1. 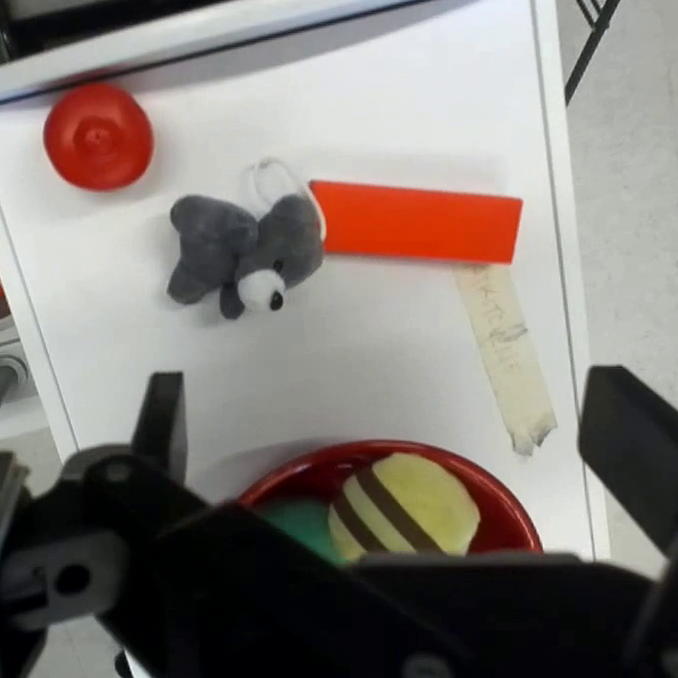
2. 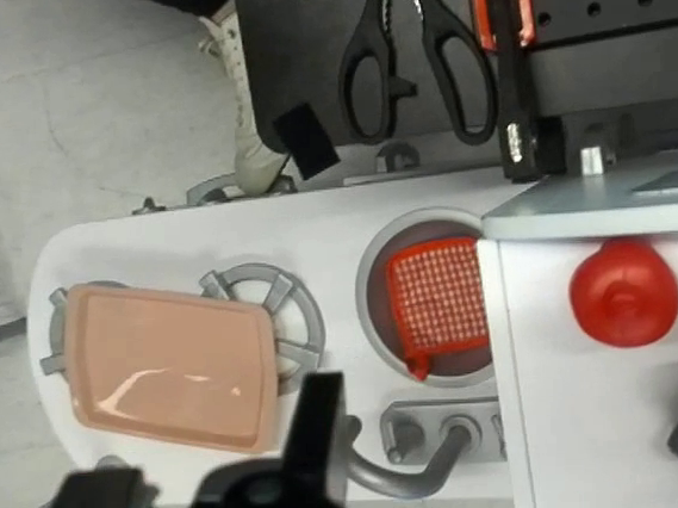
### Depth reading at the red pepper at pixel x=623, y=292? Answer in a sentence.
That's 31.4 cm.

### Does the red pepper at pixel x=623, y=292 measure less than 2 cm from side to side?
No.

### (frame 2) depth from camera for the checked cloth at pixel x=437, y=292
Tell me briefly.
About 80.5 cm from the camera.

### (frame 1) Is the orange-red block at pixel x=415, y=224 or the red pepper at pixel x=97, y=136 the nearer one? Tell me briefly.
Closer: the red pepper

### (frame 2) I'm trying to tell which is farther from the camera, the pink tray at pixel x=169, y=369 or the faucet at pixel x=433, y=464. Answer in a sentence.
The pink tray is the more distant one.

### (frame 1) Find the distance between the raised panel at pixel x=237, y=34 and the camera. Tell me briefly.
Around 25.6 cm.

